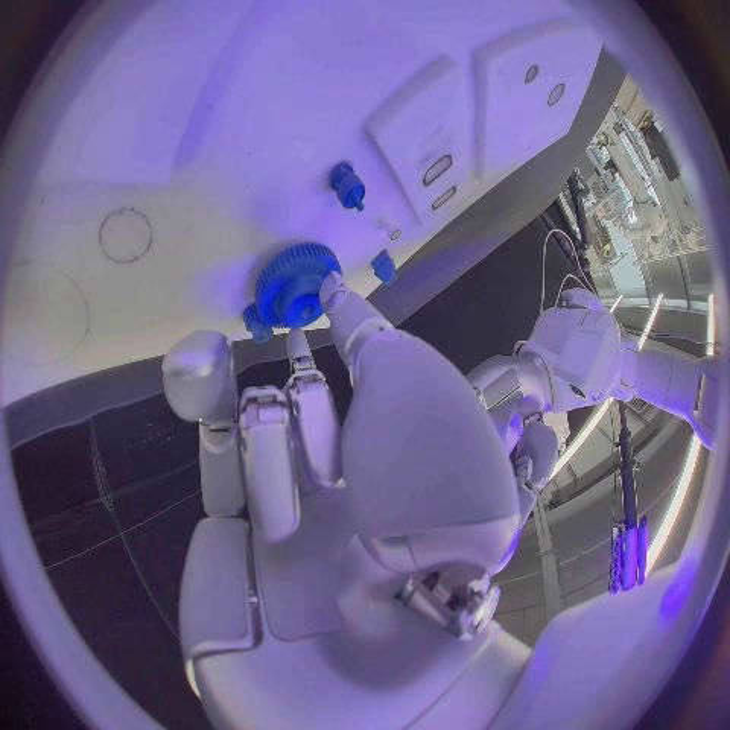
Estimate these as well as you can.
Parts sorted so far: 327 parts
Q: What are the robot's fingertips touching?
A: A large blue gear
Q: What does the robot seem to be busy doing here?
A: Handling toothed plastic parts
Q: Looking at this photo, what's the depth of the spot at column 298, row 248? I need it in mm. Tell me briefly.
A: 114 millimeters.
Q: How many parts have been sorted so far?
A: So far, 327 parts have been sorted.
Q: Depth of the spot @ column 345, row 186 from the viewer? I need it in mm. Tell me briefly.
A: Around 86 millimeters.
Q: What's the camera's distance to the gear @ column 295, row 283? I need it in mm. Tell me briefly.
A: About 119 millimeters from the camera.
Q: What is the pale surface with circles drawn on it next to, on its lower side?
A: The pale surface is next to a dark, nearly black area.
